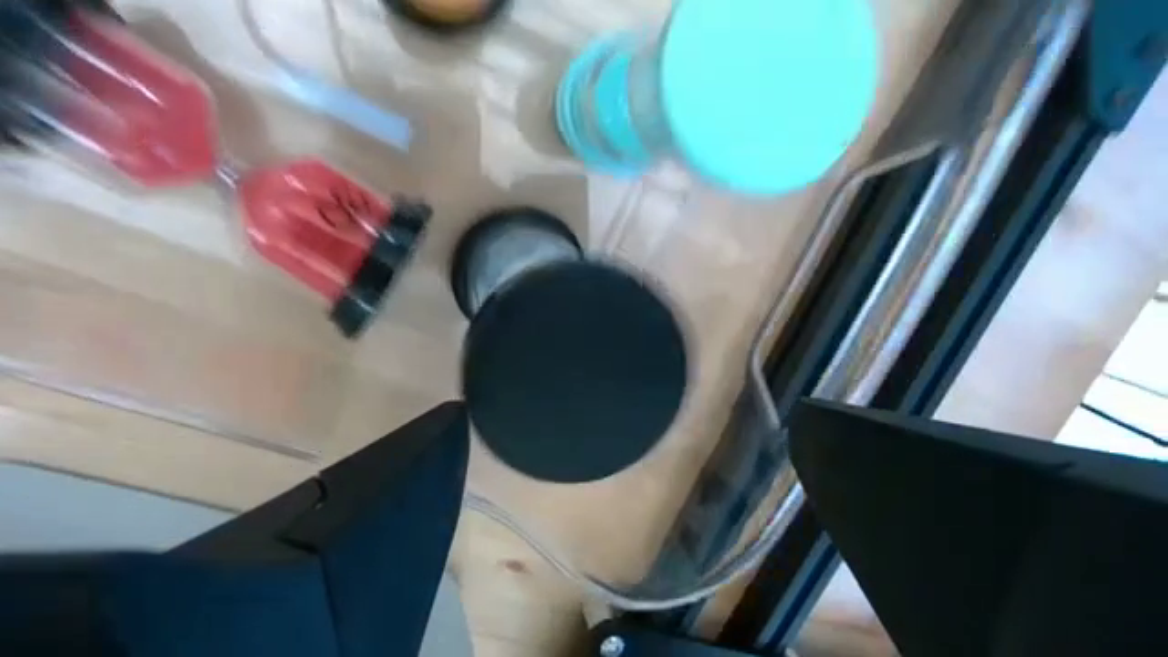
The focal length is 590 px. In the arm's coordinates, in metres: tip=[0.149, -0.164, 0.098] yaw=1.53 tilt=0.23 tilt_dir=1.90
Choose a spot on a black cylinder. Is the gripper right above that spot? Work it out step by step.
Black cylinder: pixel (572, 365)
Going straight down, the gripper lands at: (618, 398)
Gap right in the image ≈ -0.009 m
Gap up in the image ≈ 0.008 m
Image right, in the arm's axes = (cos(yaw), sin(yaw)) = (cos(1.53), sin(1.53)) = (0.041, 0.999)
Image up, in the arm's axes = (-sin(yaw), cos(yaw)) = (-0.999, 0.041)
Move = gap right × image right + gap up × image up = -0.009 × (0.041, 0.999) + 0.008 × (-0.999, 0.041) = (-0.008, -0.009) m
New position = tip + move = (0.149, -0.164) + (-0.008, -0.009) = (0.141, -0.173) m
Length of the move = √((-0.008)² + (-0.009)²) = 0.012 m
Lined up (within 0.02 m)? 0.012 < 0.02, so yes
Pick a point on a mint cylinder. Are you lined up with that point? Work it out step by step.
Mint cylinder: pixel (758, 92)
Going straight down, the gripper lands at: (618, 398)
Gap right in the image ≈ 0.024 m
Gap up in the image ≈ 0.060 m
Image right, in the arm's axes = (cos(yaw), sin(yaw)) = (cos(1.53), sin(1.53)) = (0.041, 0.999)
Image up, in the arm's axes = (-sin(yaw), cos(yaw)) = (-0.999, 0.041)
Move = gap right × image right + gap up × image up = 0.024 × (0.041, 0.999) + 0.060 × (-0.999, 0.041) = (-0.059, 0.026) m
New position = tip + move = (0.149, -0.164) + (-0.059, 0.026) = (0.090, -0.138) m
Length of the move = √((-0.059)² + 0.026²) = 0.064 m
Lined up (within 0.02 m)? 0.064 ≥ 0.02, so no
